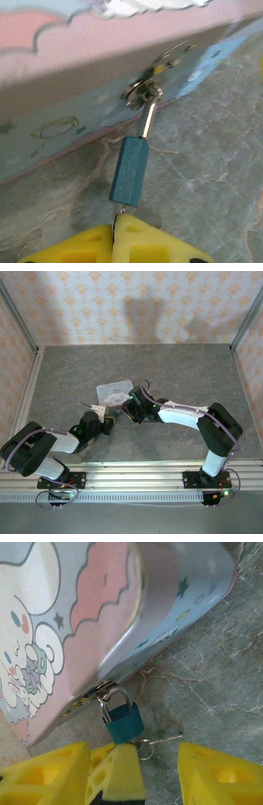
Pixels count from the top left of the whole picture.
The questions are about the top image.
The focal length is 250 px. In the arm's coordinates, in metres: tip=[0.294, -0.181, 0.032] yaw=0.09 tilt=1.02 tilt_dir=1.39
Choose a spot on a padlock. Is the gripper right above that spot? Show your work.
Padlock: at (128, 170)
Spot straight below the gripper: (93, 239)
Error right in the picture ≈ 0.001 m
Error up in the picture ≈ 0.020 m
Picture right, in the arm's axes = (cos(yaw), sin(yaw)) = (cos(0.09), sin(0.09)) = (0.996, 0.090)
Picture up, in the arm's axes = (-sin(yaw), cos(yaw)) = (-0.090, 0.996)
Move = error right · picture right + error up · picture up = 0.001 · (0.996, 0.090) + 0.020 · (-0.090, 0.996) = (-0.001, 0.020) m
New position = tip + move = (0.294, -0.181) + (-0.001, 0.020) = (0.293, -0.161) m
Distance to move = √((-0.001)² + 0.020²) = 0.02002 m
Lined up (within 0.02 m)? 0.02002 ≥ 0.02, so no
